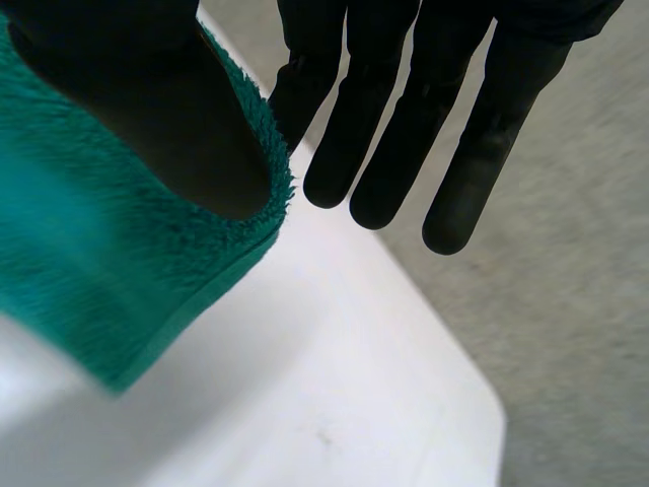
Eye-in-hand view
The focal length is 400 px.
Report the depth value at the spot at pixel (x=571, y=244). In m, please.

About 0.590 metres from the camera.

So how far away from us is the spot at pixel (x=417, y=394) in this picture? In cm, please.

Estimated at 53.5 centimetres.

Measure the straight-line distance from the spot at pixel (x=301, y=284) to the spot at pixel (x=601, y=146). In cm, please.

Roughly 44.8 centimetres in a straight line.

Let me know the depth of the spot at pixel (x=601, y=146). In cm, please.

About 54.0 centimetres.

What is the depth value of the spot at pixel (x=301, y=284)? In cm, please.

Somewhere near 50.5 centimetres.

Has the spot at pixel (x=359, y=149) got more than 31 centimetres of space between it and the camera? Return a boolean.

false

